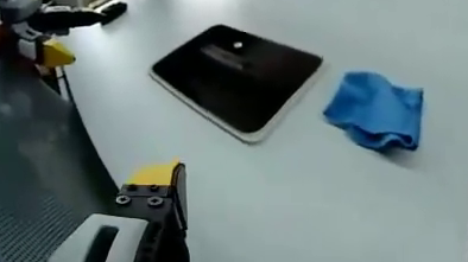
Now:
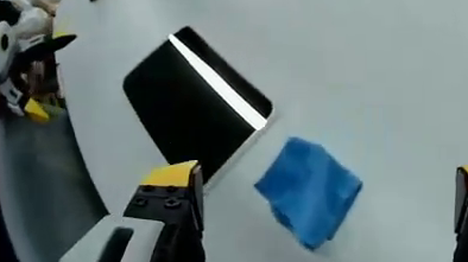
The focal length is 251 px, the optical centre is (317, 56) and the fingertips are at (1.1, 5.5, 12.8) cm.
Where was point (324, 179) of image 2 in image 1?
[390, 93]
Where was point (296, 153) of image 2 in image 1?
[356, 80]
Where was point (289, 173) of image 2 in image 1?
[354, 96]
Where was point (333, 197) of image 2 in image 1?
[404, 105]
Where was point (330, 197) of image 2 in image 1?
[402, 105]
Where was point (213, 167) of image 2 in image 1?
[270, 111]
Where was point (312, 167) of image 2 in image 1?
[375, 88]
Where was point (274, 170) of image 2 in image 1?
[340, 95]
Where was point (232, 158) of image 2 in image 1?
[289, 102]
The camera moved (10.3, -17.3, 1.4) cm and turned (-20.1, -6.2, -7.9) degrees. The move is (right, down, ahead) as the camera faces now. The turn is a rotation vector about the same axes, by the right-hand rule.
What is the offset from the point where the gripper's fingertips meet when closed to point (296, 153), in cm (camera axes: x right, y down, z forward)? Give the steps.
In image 1: (356, 80)
Lens distortion: small
Without the rotation = (356, 80) rotated by (20.1, 6.2, 7.9) degrees = (388, -2)
Disparity in y = -2 − 153 = -155 px
Pixels from centre = -2 − 56 = -58 px
Depth = (focal length × move down − pixels from centre × move ahead) ÷ disparity = (251 × (-17.3) − (-58) × 1.4) ÷ (-155) = (-4342.3 − (-81.2)) ÷ (-155) = -4261.1 ÷ (-155) = 27.5 cm
Right of the camera ≈ -2.5 cm
Down from the camera ≈ 11.3 cm
Offset = (right, down, depth) − fingertips = (-2.5, 11.3, 27.5) − (1.1, 5.5, 12.8) = (-3.6, 5.8, 14.7) cm
If I closed now, would that point be between the fingertips? no
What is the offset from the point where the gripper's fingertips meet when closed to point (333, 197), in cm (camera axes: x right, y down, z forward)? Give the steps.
In image 1: (404, 105)
Lens distortion: too large to triangulate
Estimated depth ≈ 23.6 cm
Right of the camera ≈ 1.6 cm
Down from the camera ≈ 15.0 cm
Offset = (right, down, depth) − fingertips = (1.6, 15.0, 23.6) − (1.1, 5.5, 12.8) = (0.5, 9.5, 10.8) cm
If I closed now, would that point be between the fingertips? no
